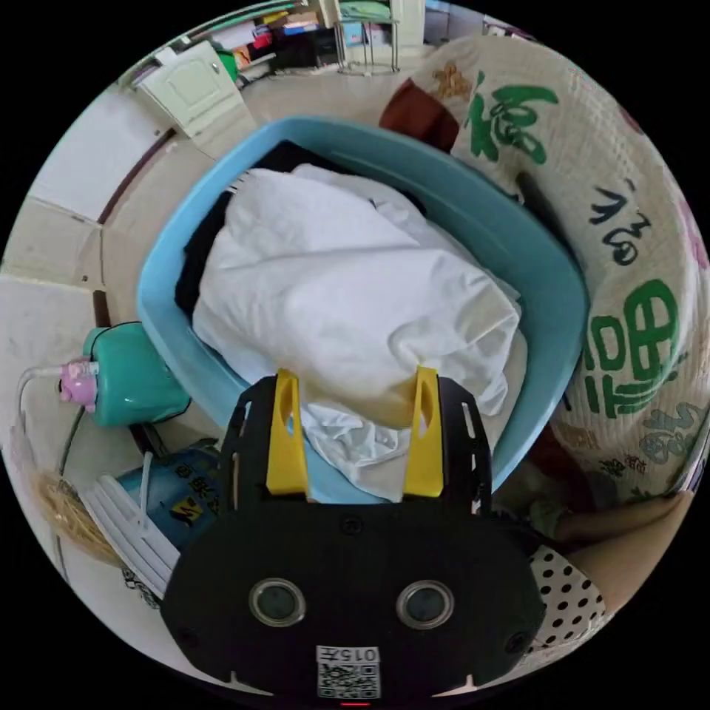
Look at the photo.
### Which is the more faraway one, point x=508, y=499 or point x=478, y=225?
point x=508, y=499

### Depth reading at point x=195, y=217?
32 centimeters

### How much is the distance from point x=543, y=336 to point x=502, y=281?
15 centimeters

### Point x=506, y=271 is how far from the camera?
36 centimeters

